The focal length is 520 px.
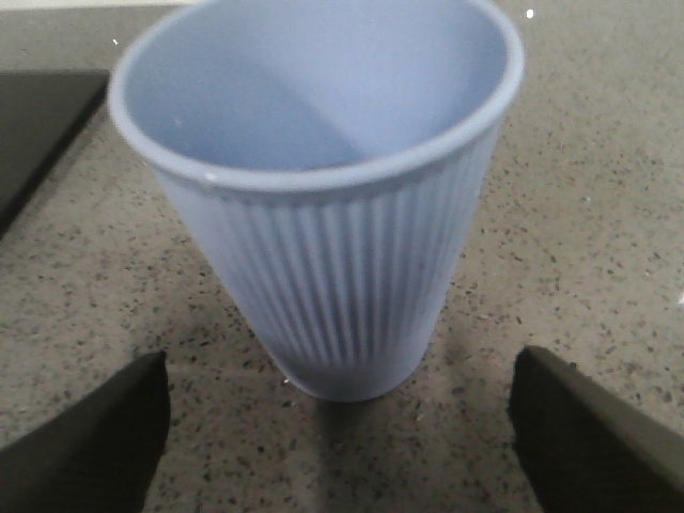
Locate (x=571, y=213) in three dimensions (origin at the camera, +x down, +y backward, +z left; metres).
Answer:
(-0.013, -0.219, -0.096)

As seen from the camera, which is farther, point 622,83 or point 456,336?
point 622,83

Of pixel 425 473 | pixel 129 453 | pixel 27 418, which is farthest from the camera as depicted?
pixel 27 418

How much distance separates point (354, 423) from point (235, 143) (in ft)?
0.302

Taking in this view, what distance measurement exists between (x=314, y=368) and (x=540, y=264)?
105 millimetres

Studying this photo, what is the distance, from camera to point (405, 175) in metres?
0.084

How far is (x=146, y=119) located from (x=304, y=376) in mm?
86

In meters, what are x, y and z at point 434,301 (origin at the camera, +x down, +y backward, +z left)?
(0.015, -0.136, -0.025)

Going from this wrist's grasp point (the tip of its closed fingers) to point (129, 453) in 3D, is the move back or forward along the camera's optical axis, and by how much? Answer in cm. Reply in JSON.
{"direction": "back", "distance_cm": 2.1}

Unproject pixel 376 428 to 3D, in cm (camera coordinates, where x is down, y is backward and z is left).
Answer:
(5.7, -16.3, -1.2)

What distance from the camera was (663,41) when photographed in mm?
305

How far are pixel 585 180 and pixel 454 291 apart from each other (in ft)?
0.283

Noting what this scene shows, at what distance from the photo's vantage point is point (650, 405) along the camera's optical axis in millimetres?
162

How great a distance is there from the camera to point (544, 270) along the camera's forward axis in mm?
200

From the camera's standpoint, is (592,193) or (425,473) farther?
(592,193)

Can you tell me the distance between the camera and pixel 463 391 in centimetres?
16.9

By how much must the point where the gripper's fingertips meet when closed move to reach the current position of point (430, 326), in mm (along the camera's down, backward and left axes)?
(-8, -36, -23)

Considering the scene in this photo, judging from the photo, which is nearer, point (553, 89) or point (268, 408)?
point (268, 408)

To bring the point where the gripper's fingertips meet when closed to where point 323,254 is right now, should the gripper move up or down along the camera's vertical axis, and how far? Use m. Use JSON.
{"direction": "up", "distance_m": 0.030}

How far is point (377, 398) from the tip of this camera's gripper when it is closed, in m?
0.057

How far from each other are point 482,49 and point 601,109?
0.579 ft

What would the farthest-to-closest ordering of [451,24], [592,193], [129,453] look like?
[592,193]
[451,24]
[129,453]

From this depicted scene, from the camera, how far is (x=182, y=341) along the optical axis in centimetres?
19.0

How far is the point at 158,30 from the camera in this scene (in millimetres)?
119

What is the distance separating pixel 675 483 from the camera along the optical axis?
66 mm

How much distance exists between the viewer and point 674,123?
9.96 inches

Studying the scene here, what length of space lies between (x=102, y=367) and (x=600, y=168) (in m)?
0.219
